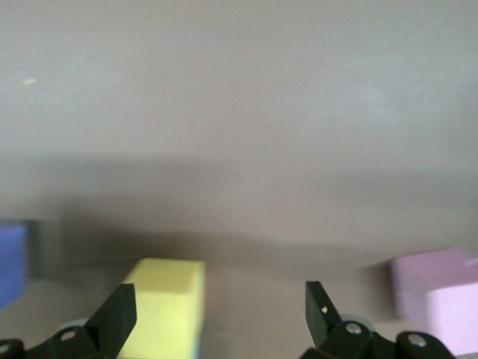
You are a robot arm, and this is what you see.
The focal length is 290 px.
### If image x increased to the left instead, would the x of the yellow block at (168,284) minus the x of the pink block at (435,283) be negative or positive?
positive

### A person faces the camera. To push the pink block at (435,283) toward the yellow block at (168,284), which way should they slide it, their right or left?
right

